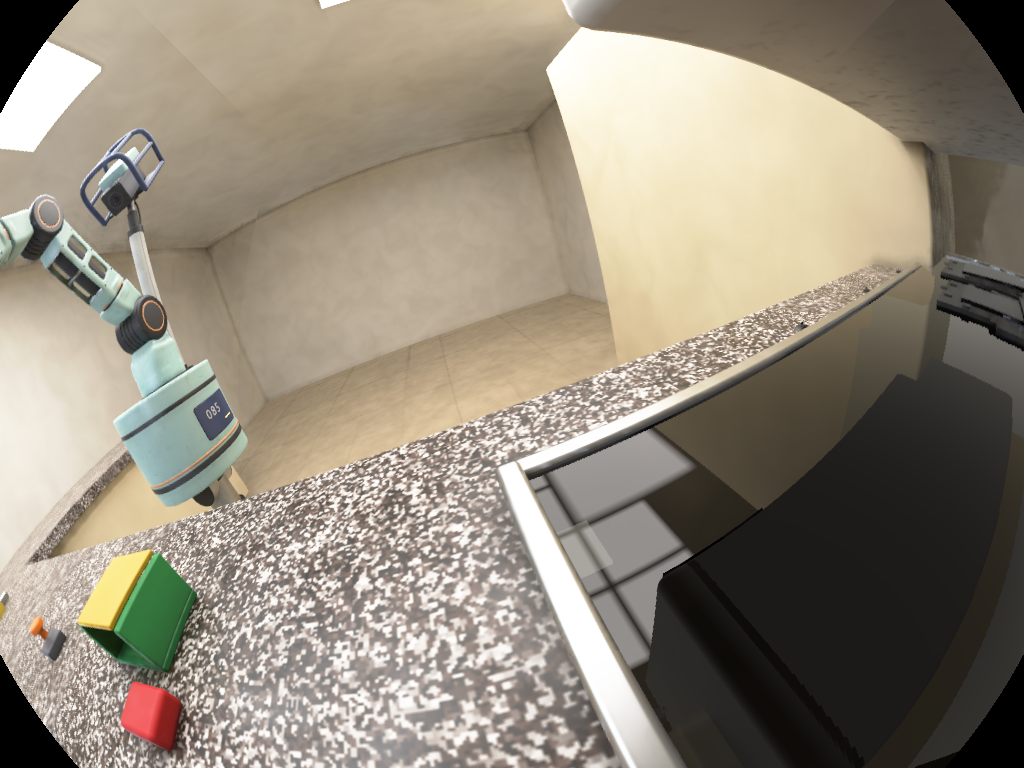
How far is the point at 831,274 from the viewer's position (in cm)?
70.3

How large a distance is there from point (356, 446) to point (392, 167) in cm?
379.3

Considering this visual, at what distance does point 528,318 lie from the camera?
4.439 meters

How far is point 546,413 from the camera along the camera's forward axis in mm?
366

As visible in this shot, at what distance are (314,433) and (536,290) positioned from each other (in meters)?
3.654

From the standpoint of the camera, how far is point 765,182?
0.797 m

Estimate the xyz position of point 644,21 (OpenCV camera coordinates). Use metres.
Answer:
(0.100, -0.274, 0.146)

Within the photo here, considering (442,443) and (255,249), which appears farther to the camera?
(255,249)

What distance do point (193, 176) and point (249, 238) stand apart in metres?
2.340

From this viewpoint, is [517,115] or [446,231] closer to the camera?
[517,115]

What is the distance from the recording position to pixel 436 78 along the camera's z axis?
2.053 metres

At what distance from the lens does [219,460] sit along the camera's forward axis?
2.054ft

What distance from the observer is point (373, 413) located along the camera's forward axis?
295.5 cm

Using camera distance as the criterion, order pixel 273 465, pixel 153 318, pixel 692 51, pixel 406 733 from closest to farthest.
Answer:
1. pixel 406 733
2. pixel 153 318
3. pixel 692 51
4. pixel 273 465

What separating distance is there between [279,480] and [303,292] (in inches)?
120.88

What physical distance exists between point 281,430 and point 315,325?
6.006 ft

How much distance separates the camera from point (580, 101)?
4.950 feet

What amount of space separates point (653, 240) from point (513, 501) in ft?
5.594

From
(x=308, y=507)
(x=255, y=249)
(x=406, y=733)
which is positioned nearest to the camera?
(x=406, y=733)

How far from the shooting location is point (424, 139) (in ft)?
11.587

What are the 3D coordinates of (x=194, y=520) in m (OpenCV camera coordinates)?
(-0.452, 0.194, 0.322)

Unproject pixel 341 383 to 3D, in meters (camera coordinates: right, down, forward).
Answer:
(-2.214, -0.006, 4.165)

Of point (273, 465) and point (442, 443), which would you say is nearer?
point (442, 443)
